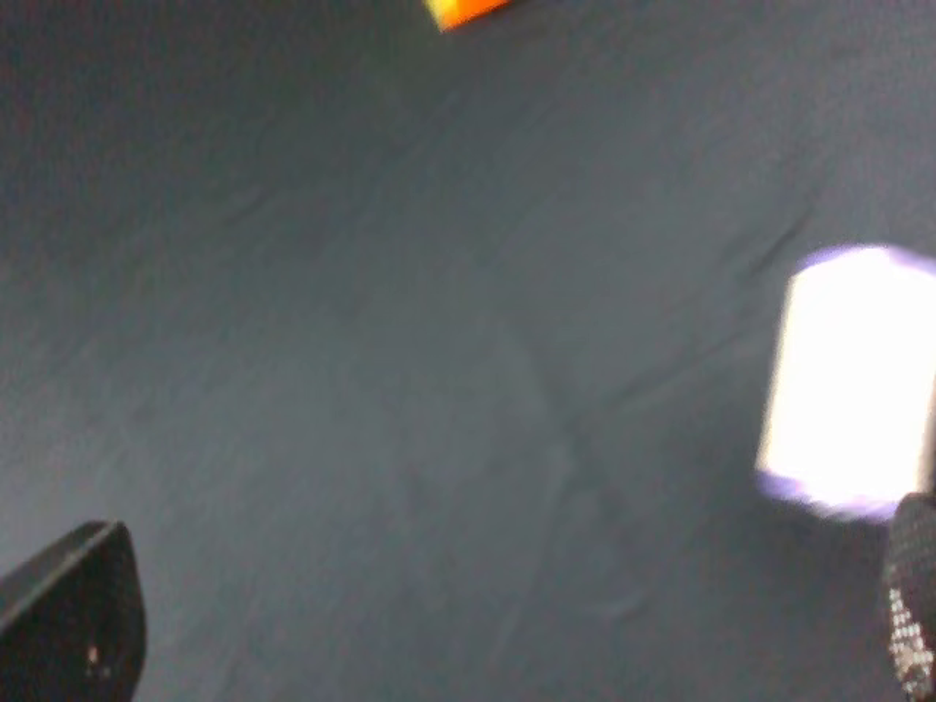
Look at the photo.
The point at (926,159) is 0.000 m above the table.
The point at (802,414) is 0.052 m above the table.
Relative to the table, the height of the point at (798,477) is 0.054 m.
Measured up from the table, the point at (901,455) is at 0.059 m.
